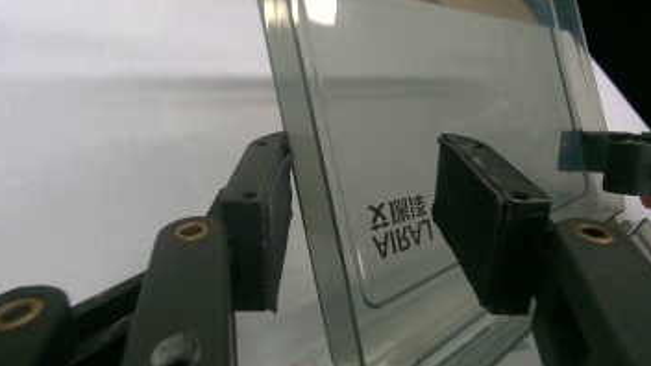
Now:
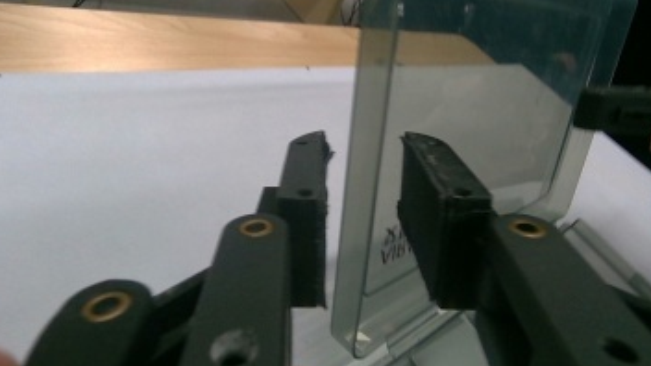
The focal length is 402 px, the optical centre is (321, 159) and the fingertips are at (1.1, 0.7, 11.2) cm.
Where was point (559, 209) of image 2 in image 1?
[612, 206]
